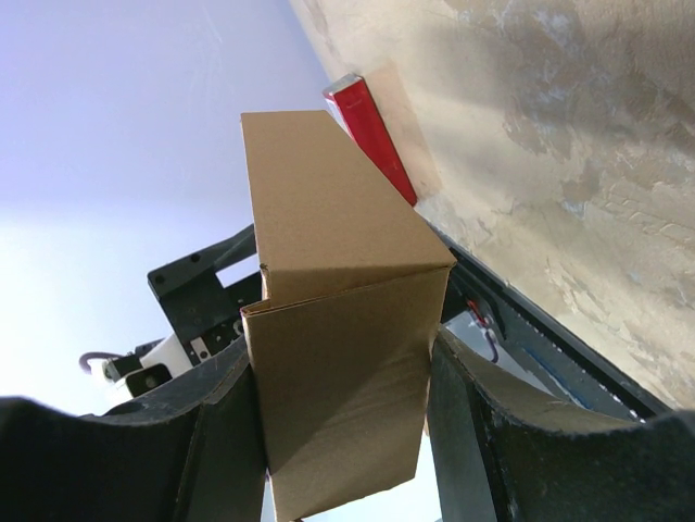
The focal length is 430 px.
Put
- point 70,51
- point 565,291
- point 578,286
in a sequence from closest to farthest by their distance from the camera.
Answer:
point 578,286 < point 565,291 < point 70,51

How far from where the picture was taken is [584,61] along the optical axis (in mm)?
169

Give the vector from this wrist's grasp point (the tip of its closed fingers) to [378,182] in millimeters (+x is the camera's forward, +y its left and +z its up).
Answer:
(1, -9, 48)

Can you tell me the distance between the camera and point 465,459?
3.65 inches

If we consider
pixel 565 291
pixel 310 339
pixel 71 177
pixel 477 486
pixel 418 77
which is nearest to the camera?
pixel 477 486

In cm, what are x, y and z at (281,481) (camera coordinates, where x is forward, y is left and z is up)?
(13.4, 2.3, -6.7)

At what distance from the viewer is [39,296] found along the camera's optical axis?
76.0 cm

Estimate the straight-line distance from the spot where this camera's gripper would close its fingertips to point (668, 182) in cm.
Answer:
13.4

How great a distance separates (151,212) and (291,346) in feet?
2.425

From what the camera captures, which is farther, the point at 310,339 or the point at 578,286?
the point at 578,286

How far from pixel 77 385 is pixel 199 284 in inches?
28.05

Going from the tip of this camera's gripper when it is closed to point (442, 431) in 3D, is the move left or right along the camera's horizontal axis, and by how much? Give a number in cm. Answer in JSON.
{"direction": "right", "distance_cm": 2.5}

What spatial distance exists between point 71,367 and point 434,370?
3.070 feet

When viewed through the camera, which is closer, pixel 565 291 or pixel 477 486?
pixel 477 486

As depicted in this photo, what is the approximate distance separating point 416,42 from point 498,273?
0.239 m

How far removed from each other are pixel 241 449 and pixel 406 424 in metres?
0.054

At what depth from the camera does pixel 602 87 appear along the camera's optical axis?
168 mm

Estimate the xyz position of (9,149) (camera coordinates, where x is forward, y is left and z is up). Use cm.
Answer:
(66.1, 54.3, 18.5)

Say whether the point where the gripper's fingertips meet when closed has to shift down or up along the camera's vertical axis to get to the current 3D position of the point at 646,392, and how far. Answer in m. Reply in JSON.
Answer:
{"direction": "down", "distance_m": 0.065}

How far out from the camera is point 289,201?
129mm

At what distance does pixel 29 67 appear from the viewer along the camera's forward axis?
624 millimetres

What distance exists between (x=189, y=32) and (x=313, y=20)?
0.222m

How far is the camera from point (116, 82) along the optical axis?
0.655 m

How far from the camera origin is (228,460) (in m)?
0.098

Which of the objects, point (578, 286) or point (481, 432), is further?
point (578, 286)

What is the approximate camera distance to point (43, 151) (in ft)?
2.206

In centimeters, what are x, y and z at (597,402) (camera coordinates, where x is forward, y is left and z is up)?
(6.9, -4.0, -2.2)
